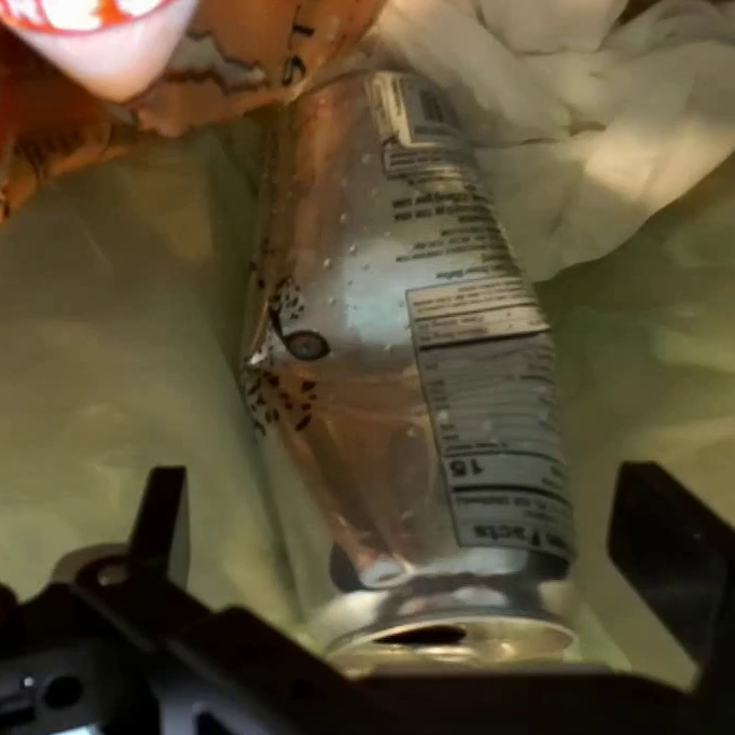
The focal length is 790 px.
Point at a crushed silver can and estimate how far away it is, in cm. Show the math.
Position in the image: (398, 357)
Endpoints: (244, 389), (552, 354)
Apparent size = √((552 − 244)² + (389 − 354)²) = 310 px
Actual size ≈ 7.3 cm
Distance = focal length × actual size / apparent size = 790 × 7.3 / 310 = 18.6 cm
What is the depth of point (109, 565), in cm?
11.5
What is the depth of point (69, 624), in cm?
11.1
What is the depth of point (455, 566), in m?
0.153
